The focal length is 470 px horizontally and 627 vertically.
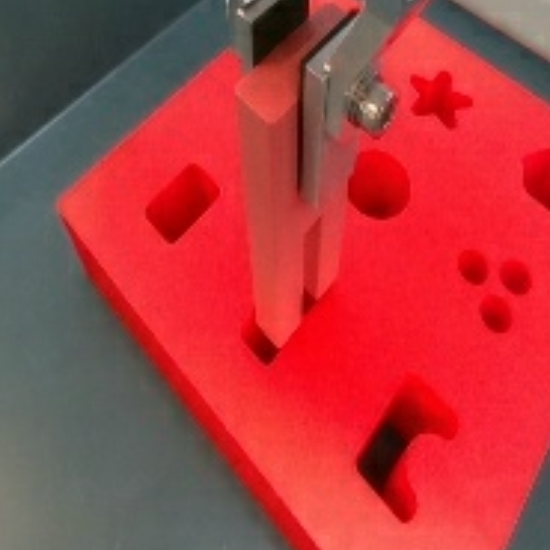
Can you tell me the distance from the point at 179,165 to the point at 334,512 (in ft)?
0.488

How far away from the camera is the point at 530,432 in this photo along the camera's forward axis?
0.190m

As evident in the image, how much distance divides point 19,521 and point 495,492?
211 millimetres

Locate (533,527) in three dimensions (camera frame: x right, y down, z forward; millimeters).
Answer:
(124, 91, 225)

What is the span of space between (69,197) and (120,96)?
12.5 cm

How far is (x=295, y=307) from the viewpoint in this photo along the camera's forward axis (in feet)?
0.615

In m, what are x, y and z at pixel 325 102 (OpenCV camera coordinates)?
(0.013, -0.033, 0.116)

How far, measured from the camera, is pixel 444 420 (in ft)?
0.656

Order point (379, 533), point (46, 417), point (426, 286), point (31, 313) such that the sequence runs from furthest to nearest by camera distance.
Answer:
point (31, 313), point (46, 417), point (426, 286), point (379, 533)

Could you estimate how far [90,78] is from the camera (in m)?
0.338

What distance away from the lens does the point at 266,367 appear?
7.88 inches

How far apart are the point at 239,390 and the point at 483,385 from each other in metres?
0.103

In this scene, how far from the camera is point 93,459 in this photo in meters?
0.233

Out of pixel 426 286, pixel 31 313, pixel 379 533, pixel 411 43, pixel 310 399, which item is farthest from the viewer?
pixel 411 43

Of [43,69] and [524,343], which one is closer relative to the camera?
[524,343]

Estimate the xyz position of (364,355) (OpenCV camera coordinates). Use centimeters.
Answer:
(3.9, 2.6, 20.3)

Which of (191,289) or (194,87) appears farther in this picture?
(194,87)

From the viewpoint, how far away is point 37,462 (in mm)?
232

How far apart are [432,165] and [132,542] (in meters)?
0.206

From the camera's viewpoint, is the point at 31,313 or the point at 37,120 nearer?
the point at 31,313

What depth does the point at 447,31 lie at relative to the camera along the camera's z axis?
372 millimetres

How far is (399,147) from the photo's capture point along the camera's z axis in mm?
252

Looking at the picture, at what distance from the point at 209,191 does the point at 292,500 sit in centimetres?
12.8
